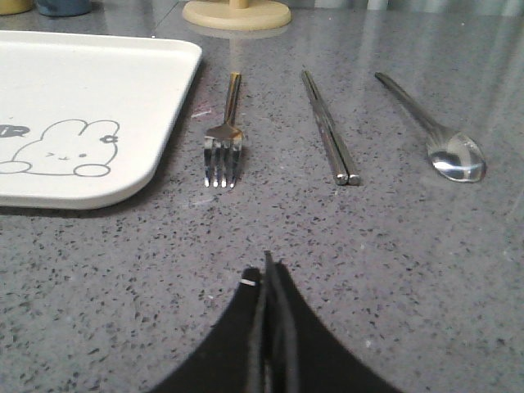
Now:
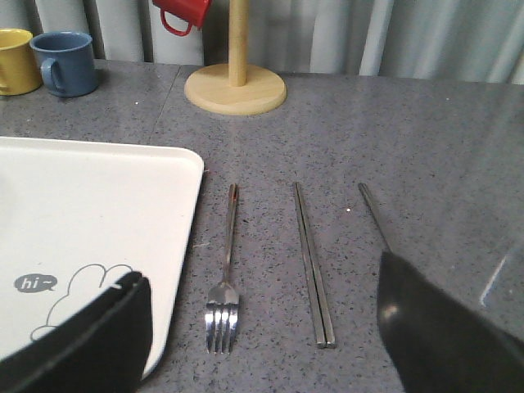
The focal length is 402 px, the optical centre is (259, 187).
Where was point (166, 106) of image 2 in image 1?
[163, 23]
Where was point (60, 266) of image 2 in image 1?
[34, 120]
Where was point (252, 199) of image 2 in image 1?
[256, 82]
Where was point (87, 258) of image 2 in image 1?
[66, 115]
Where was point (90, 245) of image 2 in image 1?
[71, 107]
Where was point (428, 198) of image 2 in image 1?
[454, 84]
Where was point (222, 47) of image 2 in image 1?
out of view
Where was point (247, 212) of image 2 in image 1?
[251, 90]
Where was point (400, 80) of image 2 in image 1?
[411, 13]
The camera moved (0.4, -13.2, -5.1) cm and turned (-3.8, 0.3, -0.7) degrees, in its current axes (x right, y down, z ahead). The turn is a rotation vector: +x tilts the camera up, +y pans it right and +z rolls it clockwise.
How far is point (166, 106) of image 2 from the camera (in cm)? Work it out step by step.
Match in image 1: (163, 23)
Lens distortion: small
Without the rotation = (163, 23) rotated by (3.8, -0.3, 0.7) degrees = (160, -10)
Disparity in y = -10 - 106 = -116 px
Pixels from centre = -10 - 187 = -197 px
Depth = (focal length * move down - pixels from centre * move ahead) / disparity = (402 * (-13.2) - (-197) * (-5.1)) / (-116) = (-5306.4 - 1004.7) / (-116) = -6311.1 / (-116) = 54.4 cm
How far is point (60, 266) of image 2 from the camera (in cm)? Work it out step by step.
Match in image 1: (34, 120)
Lens distortion: small
Without the rotation = (34, 120) rotated by (3.8, -0.3, 0.7) degrees = (29, 89)
Disparity in y = 89 - 266 = -177 px
Pixels from centre = 89 - 187 = -98 px
Depth = (focal length * move down - pixels from centre * move ahead) / disparity = (402 * (-13.2) - (-98) * (-5.1)) / (-177) = (-5306.4 - 499.8) / (-177) = -5806.2 / (-177) = 32.8 cm
